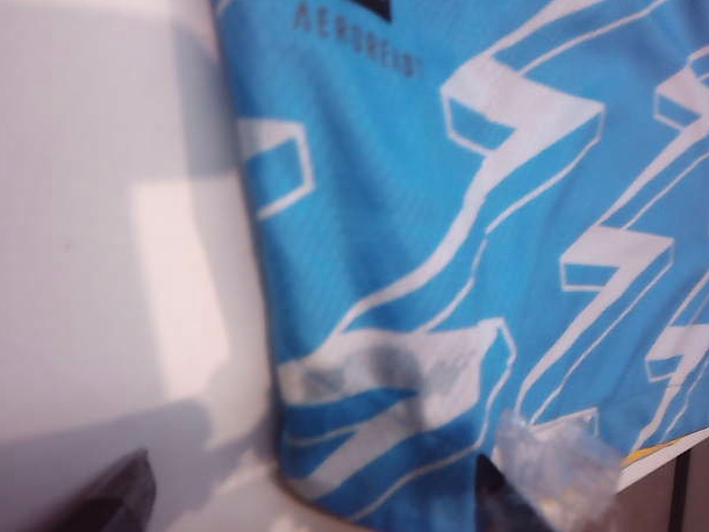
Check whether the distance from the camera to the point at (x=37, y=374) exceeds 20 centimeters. no
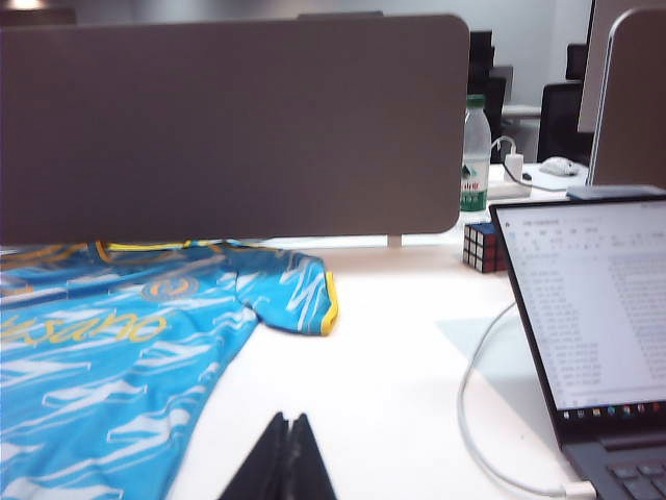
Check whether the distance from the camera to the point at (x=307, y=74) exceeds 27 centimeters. yes
